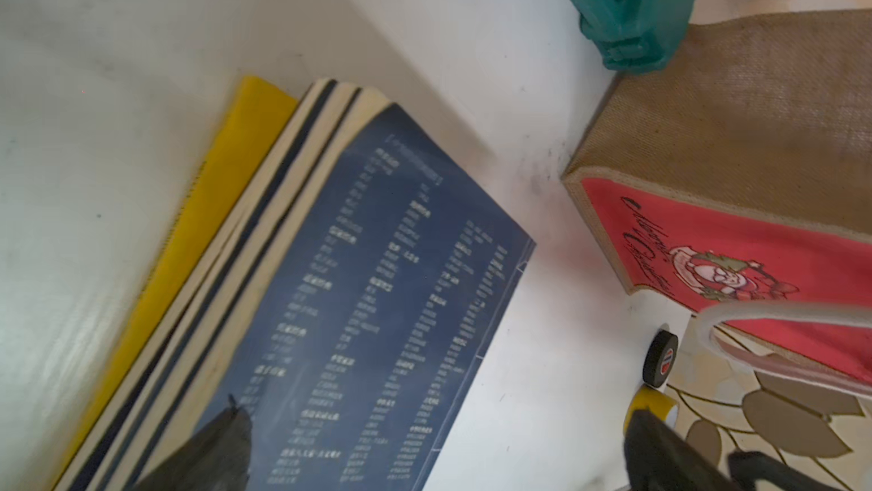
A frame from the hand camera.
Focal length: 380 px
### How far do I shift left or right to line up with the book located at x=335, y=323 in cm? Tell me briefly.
Roughly 3.5 cm to the left.

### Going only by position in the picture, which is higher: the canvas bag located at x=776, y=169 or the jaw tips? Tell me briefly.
The canvas bag located at x=776, y=169 is higher in the picture.

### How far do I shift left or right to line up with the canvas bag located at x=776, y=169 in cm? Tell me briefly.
Roughly 24.0 cm to the right.

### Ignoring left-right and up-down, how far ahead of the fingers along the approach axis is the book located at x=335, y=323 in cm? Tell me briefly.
Roughly 3.8 cm.

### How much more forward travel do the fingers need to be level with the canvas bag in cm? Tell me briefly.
18.9 cm in the pointing direction.

